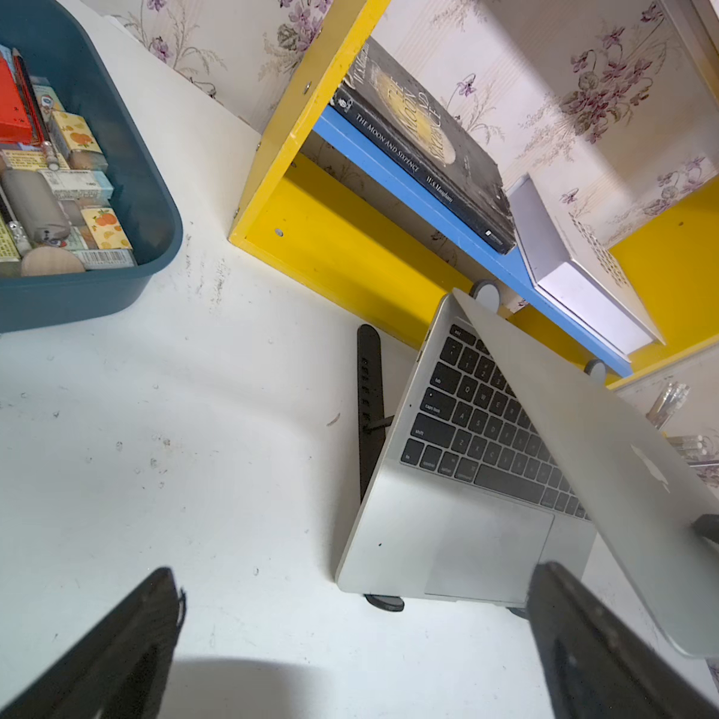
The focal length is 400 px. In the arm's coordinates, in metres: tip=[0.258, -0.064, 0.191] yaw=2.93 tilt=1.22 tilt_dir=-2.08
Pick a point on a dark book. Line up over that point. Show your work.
Dark book: at (393, 111)
Going straight down, the gripper lands at: (138, 636)
Offset right in the image ≈ 0.057 m
Offset up in the image ≈ 0.351 m
Image right, in the arm's axes = (cos(yaw), sin(yaw)) = (cos(2.93), sin(2.93)) = (-0.978, 0.210)
Image up, in the arm's axes = (-sin(yaw), cos(yaw)) = (-0.210, -0.978)
Move = offset right * image right + offset up * image up = 0.057 * (-0.978, 0.210) + 0.351 * (-0.210, -0.978) = (-0.129, -0.331) m
Target = tip + move = (0.258, -0.064) + (-0.129, -0.331) = (0.129, -0.395) m
Length of the move = sqrt((-0.129)^2 + (-0.331)^2) = 0.355 m
Lined up already (within 0.02 m)? 0.355 >= 0.02, so no
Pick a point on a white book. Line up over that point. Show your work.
White book: at (573, 268)
Going straight down, the gripper lands at: (138, 636)
Offset right in the image ≈ 0.281 m
Offset up in the image ≈ 0.299 m
Image right, in the arm's axes = (cos(yaw), sin(yaw)) = (cos(2.93), sin(2.93)) = (-0.978, 0.210)
Image up, in the arm's axes = (-sin(yaw), cos(yaw)) = (-0.210, -0.978)
Move = offset right * image right + offset up * image up = 0.281 * (-0.978, 0.210) + 0.299 * (-0.210, -0.978) = (-0.338, -0.233) m
Target = tip + move = (0.258, -0.064) + (-0.338, -0.233) = (-0.080, -0.297) m
Length of the move = sqrt((-0.338)^2 + (-0.233)^2) = 0.411 m
Lined up already (within 0.02 m)? 0.411 >= 0.02, so no
